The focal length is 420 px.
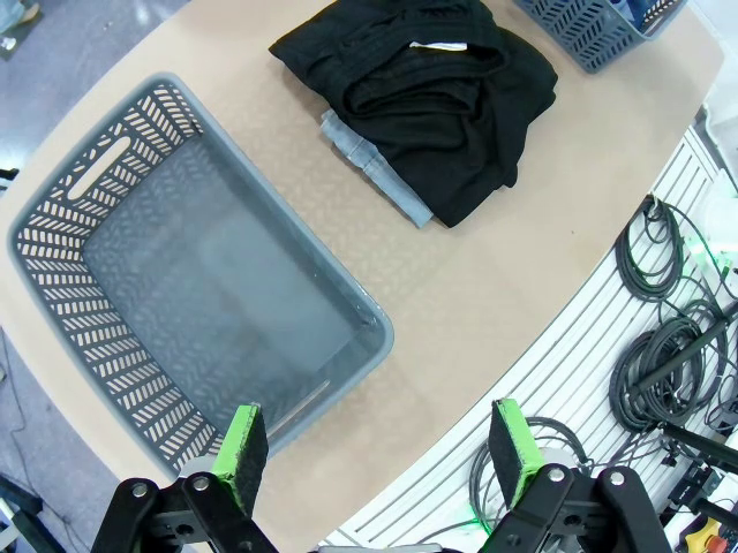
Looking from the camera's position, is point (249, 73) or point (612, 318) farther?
point (612, 318)

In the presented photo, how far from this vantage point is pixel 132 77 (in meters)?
0.41

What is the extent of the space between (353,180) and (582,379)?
18.96 inches

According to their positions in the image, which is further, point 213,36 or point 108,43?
point 108,43

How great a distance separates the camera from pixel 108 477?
1.22 m

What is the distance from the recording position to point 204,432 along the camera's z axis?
38.7cm

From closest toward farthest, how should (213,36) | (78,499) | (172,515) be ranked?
(172,515), (213,36), (78,499)

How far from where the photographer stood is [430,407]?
432mm

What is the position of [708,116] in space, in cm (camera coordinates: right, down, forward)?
(74.4, -35.1, 63.2)

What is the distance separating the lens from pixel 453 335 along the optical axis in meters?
0.44

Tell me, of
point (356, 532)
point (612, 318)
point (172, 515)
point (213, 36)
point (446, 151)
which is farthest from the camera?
point (612, 318)

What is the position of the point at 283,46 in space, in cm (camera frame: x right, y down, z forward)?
(-8.6, -24.0, 38.1)

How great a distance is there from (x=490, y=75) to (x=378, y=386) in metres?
0.34

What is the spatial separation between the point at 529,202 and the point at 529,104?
11.3 cm

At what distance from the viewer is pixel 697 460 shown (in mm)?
584

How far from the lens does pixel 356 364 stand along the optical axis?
32.0cm

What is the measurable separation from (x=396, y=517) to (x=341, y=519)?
0.19 m

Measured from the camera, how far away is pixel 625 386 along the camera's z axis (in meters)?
0.59

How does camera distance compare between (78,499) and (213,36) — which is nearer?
(213,36)

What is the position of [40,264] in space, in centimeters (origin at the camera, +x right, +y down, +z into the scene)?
(-31.1, -1.3, 31.2)

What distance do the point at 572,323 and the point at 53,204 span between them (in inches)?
27.32

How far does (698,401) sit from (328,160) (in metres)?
0.81

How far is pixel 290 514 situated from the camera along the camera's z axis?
0.42 m
